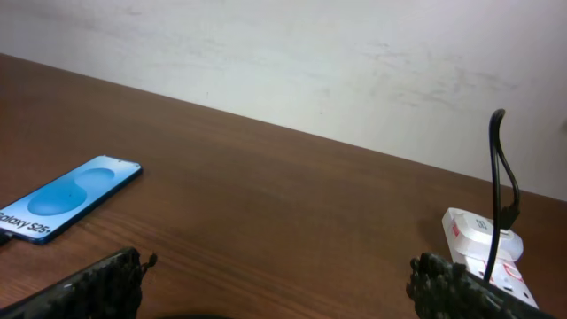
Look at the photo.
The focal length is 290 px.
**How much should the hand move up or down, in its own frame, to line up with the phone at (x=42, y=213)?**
Down by 11.0 cm.

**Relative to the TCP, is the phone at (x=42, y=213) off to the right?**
No.

